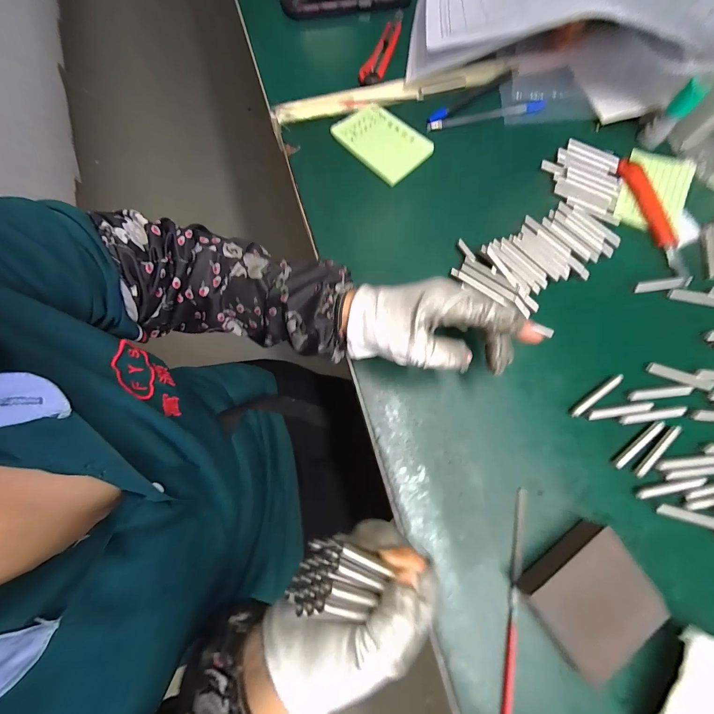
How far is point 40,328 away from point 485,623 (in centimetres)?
35.5

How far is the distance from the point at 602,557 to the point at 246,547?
310mm

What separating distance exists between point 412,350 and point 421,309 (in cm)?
2.9

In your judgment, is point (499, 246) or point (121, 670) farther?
point (499, 246)

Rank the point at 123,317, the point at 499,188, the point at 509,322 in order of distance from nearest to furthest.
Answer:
the point at 509,322 < the point at 123,317 < the point at 499,188

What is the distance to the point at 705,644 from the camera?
0.23 meters

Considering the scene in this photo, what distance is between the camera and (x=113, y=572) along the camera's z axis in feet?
0.57

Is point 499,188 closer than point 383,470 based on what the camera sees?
No

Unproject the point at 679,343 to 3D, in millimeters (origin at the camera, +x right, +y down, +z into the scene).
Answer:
(311, -13, 318)

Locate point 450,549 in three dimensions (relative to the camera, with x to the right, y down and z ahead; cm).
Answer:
(7.4, 15.3, 26.2)

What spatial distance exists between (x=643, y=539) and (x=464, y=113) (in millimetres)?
457

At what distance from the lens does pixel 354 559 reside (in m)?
0.18

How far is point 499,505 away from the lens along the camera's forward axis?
0.901 ft

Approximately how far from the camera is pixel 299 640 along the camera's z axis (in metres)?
0.18

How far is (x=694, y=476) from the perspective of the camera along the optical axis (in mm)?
280

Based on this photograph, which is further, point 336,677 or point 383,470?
point 383,470

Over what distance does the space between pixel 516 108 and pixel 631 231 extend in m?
0.19

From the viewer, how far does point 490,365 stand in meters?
0.25

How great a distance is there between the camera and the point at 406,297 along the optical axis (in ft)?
0.81

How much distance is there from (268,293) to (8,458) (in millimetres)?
175

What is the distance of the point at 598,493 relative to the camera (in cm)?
27.8

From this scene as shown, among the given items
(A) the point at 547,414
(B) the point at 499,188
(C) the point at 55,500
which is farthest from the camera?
(B) the point at 499,188

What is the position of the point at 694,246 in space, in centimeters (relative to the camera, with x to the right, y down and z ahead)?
(35.3, -11.6, 34.6)
